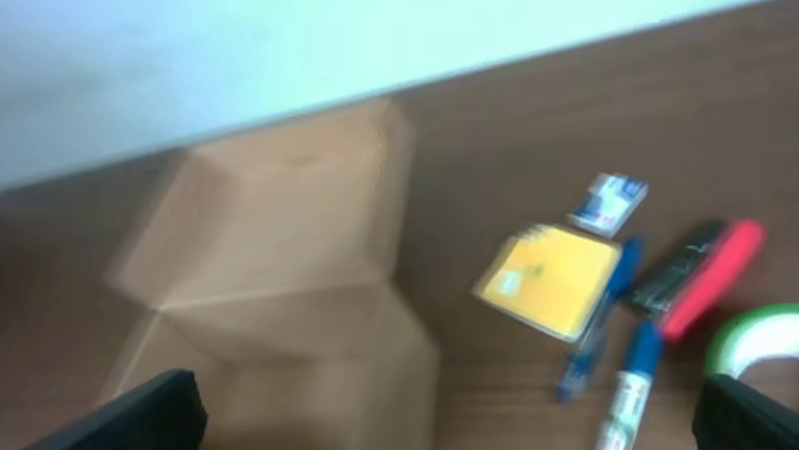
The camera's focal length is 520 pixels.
find the forward offset of the marker at column 587, row 351 from the fingertips along the gripper's pointing direction
Report lengths in mm. About 207 mm.
How far laterally do the gripper fingers have to travel to be aligned with the box at column 257, row 262 (mm)? Left 142 mm.
The gripper tips — how far from the tape roll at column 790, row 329 (mm)? About 272 mm.
does the gripper need to shift left to line up with the marker at column 587, row 351
(Y/N) N.
Along the viewing direction, how far away is the box at column 257, row 262 (mm)? About 375 mm.
